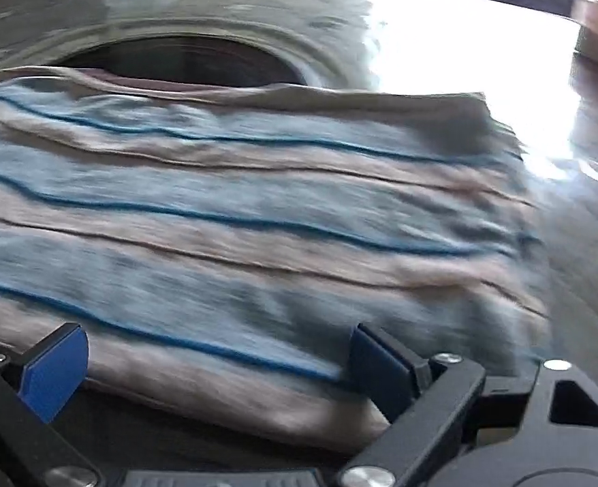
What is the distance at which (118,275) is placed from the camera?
19.3 cm

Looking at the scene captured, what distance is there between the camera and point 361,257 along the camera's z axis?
0.659 feet

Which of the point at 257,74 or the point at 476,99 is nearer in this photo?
the point at 476,99

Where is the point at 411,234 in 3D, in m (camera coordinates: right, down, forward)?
(0.047, -0.003, 0.210)

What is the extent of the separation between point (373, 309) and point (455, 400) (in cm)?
10.1

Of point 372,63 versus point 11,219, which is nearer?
point 11,219

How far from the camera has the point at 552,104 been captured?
1.095 ft

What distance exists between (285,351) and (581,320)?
12.9 cm

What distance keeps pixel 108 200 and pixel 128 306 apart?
0.232 ft

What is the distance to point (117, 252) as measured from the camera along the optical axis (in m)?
0.202

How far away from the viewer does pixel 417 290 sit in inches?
7.41

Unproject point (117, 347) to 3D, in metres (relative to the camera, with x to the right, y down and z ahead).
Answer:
(-0.062, 0.037, 0.167)

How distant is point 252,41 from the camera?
15.38 inches

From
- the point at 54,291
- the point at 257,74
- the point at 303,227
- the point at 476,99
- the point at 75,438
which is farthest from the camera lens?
the point at 257,74

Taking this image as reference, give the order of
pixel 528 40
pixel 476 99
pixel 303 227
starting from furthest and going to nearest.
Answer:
pixel 528 40 > pixel 476 99 > pixel 303 227

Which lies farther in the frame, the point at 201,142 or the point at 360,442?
the point at 201,142

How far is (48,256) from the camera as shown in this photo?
7.79 inches

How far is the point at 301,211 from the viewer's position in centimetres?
22.3

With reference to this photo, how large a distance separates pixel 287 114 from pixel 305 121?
0.015m

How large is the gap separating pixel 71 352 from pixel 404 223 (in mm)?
147

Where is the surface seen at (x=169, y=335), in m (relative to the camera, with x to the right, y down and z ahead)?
(-0.045, 0.033, 0.173)

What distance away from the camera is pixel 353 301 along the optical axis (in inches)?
7.34

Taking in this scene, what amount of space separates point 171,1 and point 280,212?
1.185 ft
